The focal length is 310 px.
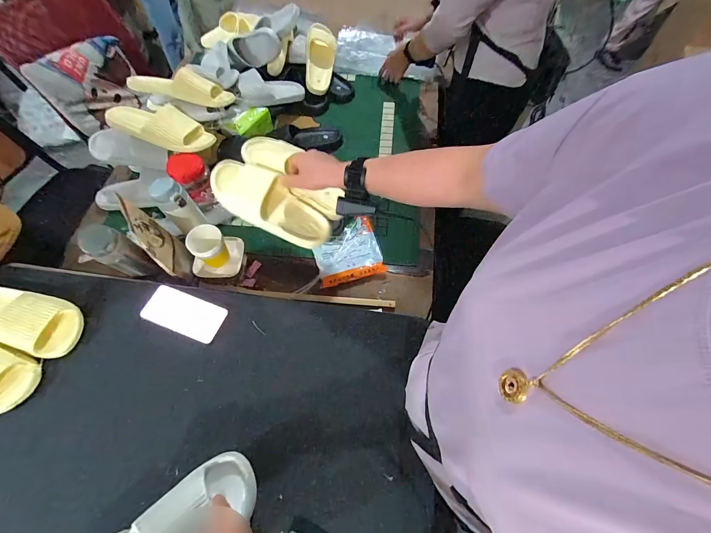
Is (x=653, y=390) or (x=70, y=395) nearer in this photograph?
(x=653, y=390)

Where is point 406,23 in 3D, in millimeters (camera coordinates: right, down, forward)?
(174, -838, 1063)

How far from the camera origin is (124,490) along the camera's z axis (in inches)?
19.22

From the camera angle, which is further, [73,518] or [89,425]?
[89,425]

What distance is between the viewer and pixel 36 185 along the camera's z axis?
5.616ft

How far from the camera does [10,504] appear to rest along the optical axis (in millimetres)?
478

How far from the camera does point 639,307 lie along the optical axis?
0.171 meters

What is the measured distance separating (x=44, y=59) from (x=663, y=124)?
5.728 feet

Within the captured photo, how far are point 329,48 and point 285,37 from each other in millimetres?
168

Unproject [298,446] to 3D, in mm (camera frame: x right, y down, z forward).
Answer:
(-97, 305, 520)

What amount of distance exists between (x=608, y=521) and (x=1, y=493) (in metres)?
0.792

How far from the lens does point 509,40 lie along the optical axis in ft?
2.570

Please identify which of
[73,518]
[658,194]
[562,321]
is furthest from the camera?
[73,518]

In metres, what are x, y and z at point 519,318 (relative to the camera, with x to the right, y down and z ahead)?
(0.128, 0.041, 0.241)

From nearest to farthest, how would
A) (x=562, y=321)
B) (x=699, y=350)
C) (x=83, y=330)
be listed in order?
(x=699, y=350)
(x=562, y=321)
(x=83, y=330)

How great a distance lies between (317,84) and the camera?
1.052 m

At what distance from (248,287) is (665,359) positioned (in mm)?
746

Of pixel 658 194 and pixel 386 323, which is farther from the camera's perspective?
pixel 386 323

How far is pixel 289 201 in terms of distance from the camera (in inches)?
24.67

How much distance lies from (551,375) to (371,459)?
0.408m

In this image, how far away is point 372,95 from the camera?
1.112 metres

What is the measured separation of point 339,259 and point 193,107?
570 millimetres

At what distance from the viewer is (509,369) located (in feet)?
0.781
